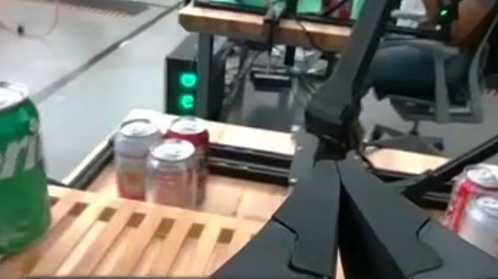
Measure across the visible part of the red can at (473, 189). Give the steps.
True span: about 9.6 cm
Edge pixels: (445, 216), (492, 172)
Span in pixels = sqrt((492 - 445)^2 + (216 - 172)^2) = 64 px
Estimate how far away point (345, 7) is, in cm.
191.8
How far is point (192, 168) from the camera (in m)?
0.616
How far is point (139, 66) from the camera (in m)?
3.371
